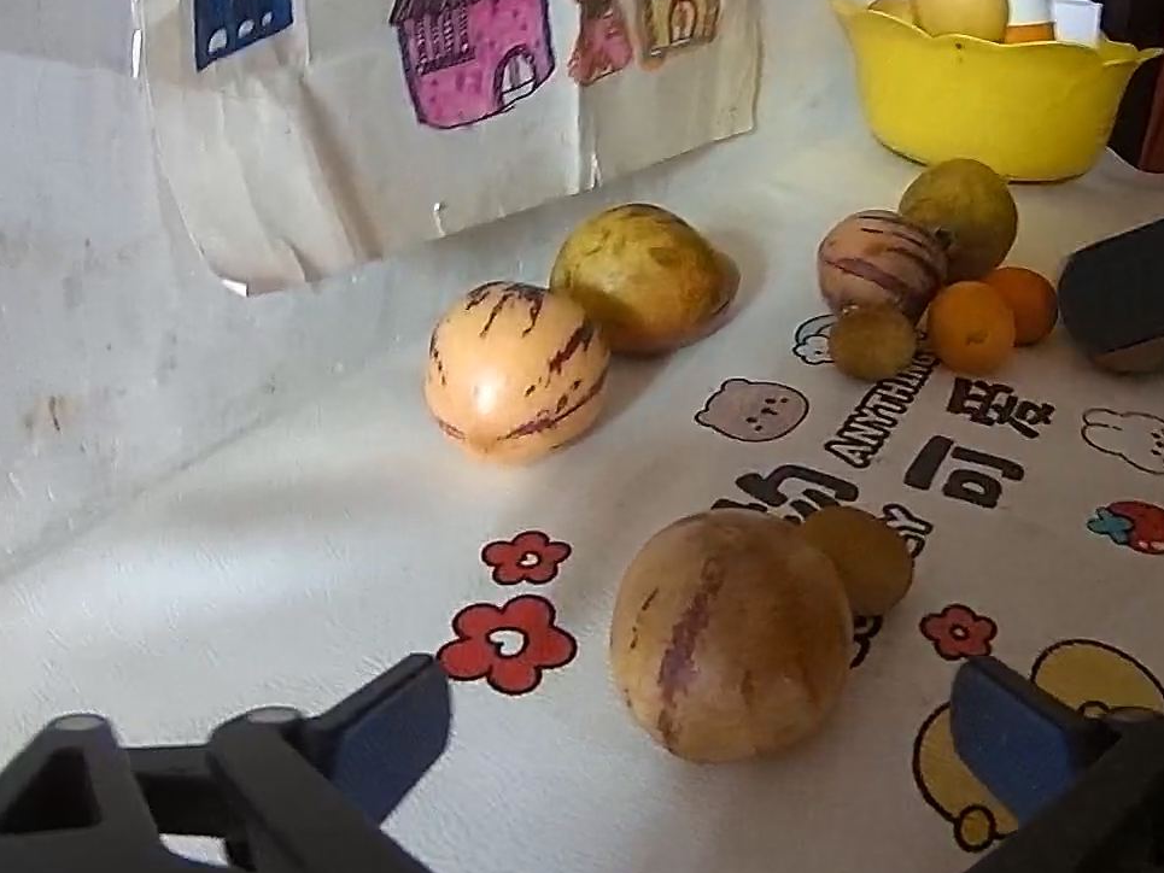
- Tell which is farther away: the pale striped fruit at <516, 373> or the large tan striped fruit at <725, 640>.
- Probably the pale striped fruit.
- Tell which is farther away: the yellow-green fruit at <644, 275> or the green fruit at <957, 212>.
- Probably the green fruit.
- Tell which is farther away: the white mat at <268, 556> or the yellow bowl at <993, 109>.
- Probably the yellow bowl.
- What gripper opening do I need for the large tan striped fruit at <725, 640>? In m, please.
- Maybe 0.046 metres.
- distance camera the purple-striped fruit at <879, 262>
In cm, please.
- About 30.5 centimetres from the camera.
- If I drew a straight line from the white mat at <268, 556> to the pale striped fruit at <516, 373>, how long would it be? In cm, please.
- Estimated: 8.3 centimetres.
